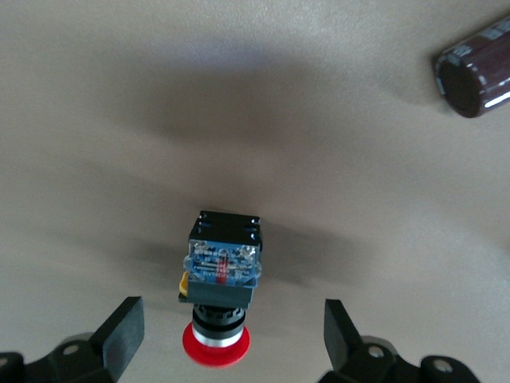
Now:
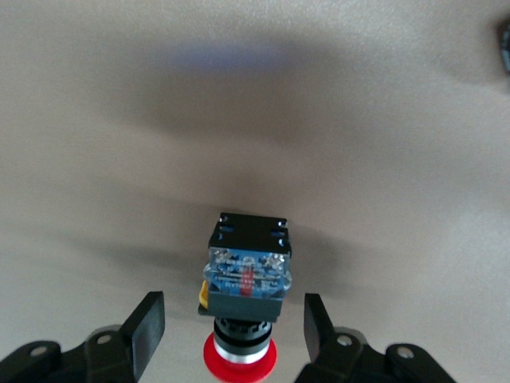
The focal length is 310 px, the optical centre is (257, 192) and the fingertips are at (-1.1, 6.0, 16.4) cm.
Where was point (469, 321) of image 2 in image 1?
[421, 311]
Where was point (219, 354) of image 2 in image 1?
[197, 339]
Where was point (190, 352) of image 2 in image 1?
[170, 342]
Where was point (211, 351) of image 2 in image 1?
[190, 337]
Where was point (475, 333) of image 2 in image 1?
[427, 322]
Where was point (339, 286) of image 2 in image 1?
[306, 276]
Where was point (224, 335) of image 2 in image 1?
[201, 321]
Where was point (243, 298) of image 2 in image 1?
[219, 286]
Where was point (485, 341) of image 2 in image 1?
[436, 329]
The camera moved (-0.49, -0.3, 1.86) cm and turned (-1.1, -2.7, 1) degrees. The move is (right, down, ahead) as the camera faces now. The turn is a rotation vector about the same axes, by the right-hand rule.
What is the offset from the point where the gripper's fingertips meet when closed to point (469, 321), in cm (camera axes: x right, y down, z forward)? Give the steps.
Same point in image 1: (421, 311)
Lens distortion: small
Without the rotation = (421, 311) rotated by (1.1, 2.7, -1) degrees = (441, 304)
Shift in x = 441 - 469 = -28 px
Pixels from centre = 441 - 257 = 184 px
Depth = (focal length * move right - pixels from centre * move ahead) / shift = (310 * (-0.49) - 184 * 1.86) / (-28) = (-151.9 - 342.24) / (-28) = -494.14 / (-28) = 17.6 cm
Right of the camera ≈ 12.3 cm
Down from the camera ≈ 7.4 cm
Offset = (right, down, depth) - fingertips = (12.3, 7.4, 17.6) - (-1.1, 6.0, 16.4) = (13.4, 1.4, 1.2) cm
Between the fingers? no
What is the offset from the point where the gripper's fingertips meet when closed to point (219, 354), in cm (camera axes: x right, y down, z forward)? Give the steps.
Same point in image 1: (197, 339)
Lens distortion: small
Without the rotation = (197, 339) rotated by (1.1, 2.7, -1) degrees = (215, 332)
Shift in y = 332 - 354 = -22 px
Pixels from centre = 332 - 192 = 140 px
Depth = (focal length * move down - pixels from centre * move ahead) / shift = (310 * (-0.3) - 140 * 1.86) / (-22) = (-93 - 260.4) / (-22) = -353.4 / (-22) = 16.1 cm
Right of the camera = (x - centre x) * depth / focal length = (219 - 257) * 16.1 / 310 = -2.0 cm
Down from the camera = (y - centre y) * depth / focal length = (354 - 192) * 16.1 / 310 = 8.4 cm
Offset = (right, down, depth) - fingertips = (-2.0, 8.4, 16.1) - (-1.1, 6.0, 16.4) = (-0.9, 2.4, -0.3) cm
Between the fingers? no
